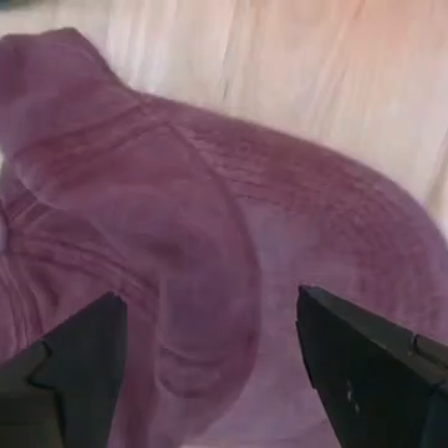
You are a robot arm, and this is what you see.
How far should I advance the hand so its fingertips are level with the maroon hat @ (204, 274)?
approximately 2.2 inches

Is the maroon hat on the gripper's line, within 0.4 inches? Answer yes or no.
no

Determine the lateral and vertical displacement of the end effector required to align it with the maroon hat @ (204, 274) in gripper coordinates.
right 0.1 inches, down 0.8 inches

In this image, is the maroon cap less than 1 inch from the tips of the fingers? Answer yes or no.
no

